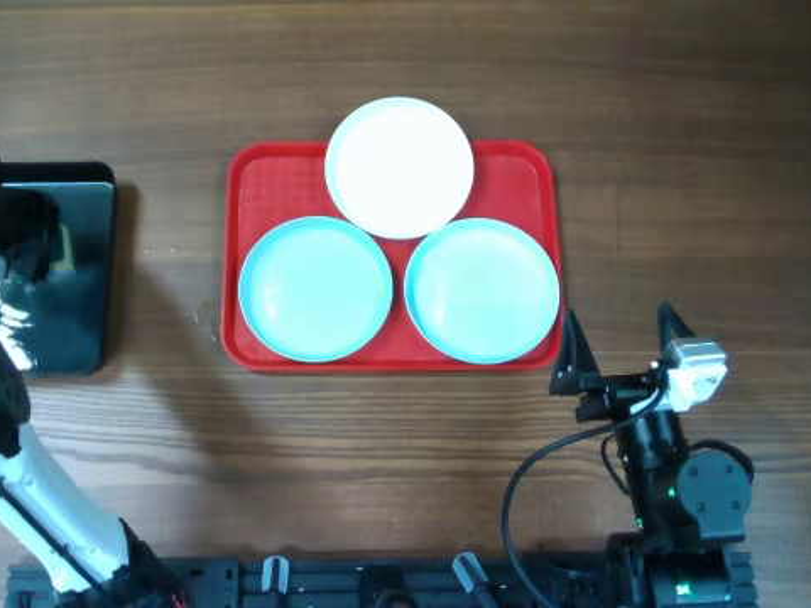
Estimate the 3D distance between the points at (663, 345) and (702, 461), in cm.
18.3
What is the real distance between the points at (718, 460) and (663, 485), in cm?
4.8
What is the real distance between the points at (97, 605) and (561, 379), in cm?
46.5
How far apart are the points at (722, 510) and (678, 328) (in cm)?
20.0
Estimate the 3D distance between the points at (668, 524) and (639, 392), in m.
0.112
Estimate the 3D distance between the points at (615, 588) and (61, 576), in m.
0.490
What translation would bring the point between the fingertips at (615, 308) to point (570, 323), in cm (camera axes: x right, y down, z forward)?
-5.0, 1.4, -2.0
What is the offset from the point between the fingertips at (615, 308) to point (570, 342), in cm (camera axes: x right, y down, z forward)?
-4.7, 3.2, -1.1
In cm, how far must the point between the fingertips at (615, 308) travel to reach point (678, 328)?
5.9
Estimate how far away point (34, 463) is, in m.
0.573
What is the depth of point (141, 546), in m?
0.709
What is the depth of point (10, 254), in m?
0.821
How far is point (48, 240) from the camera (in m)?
0.861
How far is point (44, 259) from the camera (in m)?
0.861
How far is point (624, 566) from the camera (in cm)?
65.9
